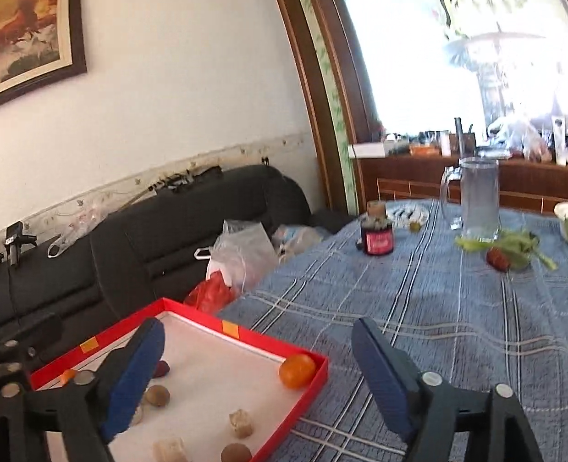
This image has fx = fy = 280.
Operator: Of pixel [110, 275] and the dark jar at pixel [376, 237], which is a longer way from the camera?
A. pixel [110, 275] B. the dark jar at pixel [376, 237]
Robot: A. pixel [110, 275]
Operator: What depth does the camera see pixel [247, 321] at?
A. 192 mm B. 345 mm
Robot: B. 345 mm
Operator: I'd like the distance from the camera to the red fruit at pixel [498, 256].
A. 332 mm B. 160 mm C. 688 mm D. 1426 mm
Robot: A. 332 mm
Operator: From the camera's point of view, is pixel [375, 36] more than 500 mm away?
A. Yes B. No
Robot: A. Yes
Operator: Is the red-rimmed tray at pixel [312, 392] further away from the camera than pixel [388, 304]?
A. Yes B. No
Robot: B. No
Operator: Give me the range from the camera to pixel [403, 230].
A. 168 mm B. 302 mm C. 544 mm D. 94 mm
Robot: C. 544 mm
